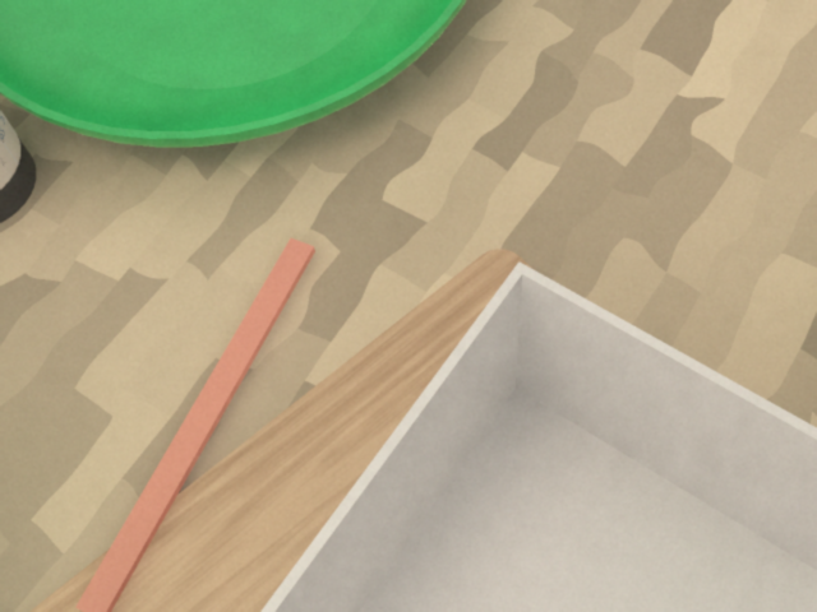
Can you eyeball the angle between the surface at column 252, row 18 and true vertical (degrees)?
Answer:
90
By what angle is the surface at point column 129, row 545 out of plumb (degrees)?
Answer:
90
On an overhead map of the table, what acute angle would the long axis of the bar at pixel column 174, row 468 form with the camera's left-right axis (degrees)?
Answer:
65
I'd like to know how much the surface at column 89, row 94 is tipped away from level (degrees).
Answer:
22
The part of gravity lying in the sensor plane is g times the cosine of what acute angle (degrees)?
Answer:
63
